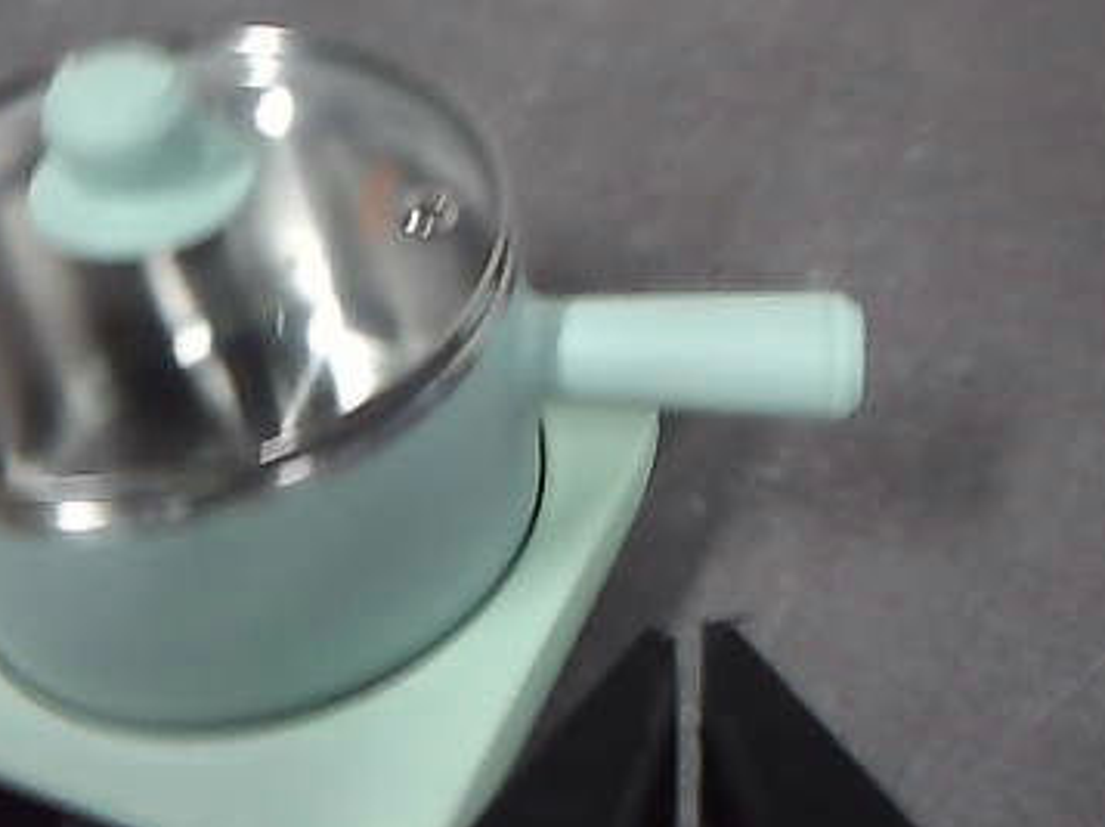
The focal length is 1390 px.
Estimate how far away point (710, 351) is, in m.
0.33
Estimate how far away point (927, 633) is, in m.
0.42
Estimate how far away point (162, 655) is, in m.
0.31
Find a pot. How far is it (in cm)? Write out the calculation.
Pixel: (184, 345)
Endpoints: (168, 52), (477, 599)
Span in pixels = √((477 - 168)² + (599 - 52)²) = 628 px
Physical span ≈ 14.8 cm
Depth = focal length · physical span / span in pixels = 1390 · 14.8 / 628 = 32.8 cm
